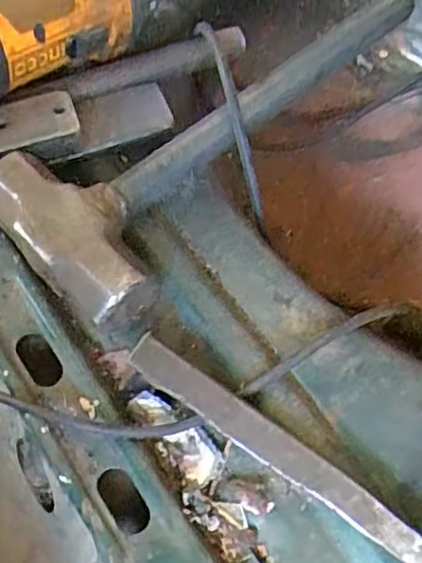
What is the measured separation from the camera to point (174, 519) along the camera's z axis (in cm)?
33.0

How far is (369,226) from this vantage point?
0.617 metres

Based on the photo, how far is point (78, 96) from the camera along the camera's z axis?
1.526 feet

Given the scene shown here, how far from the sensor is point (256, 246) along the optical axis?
0.437m

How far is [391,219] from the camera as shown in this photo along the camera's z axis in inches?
24.29

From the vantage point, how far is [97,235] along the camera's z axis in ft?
1.257

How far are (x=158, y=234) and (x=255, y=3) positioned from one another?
1.473 feet

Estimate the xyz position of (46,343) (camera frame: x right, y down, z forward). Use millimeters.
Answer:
(-102, 38, 391)

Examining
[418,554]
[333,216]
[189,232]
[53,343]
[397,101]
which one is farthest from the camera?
[397,101]

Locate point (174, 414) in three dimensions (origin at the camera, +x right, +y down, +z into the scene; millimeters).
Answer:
(-21, 77, 366)

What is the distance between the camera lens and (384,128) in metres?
0.667

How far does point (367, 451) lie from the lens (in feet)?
1.206

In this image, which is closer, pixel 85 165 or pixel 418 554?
pixel 418 554

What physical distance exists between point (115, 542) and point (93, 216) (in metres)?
0.189

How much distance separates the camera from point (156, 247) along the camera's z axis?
1.332ft

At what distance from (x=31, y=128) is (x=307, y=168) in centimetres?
29.4

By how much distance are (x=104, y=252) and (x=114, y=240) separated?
0.016m

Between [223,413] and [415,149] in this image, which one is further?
[415,149]

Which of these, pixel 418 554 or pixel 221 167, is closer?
pixel 418 554

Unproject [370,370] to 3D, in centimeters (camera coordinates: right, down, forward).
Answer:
(9.4, 5.3, 39.0)

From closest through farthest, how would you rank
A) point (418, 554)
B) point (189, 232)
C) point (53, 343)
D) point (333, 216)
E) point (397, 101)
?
point (418, 554), point (53, 343), point (189, 232), point (333, 216), point (397, 101)

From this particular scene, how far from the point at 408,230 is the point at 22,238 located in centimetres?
36.9

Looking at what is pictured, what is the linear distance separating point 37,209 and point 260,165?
0.272 m
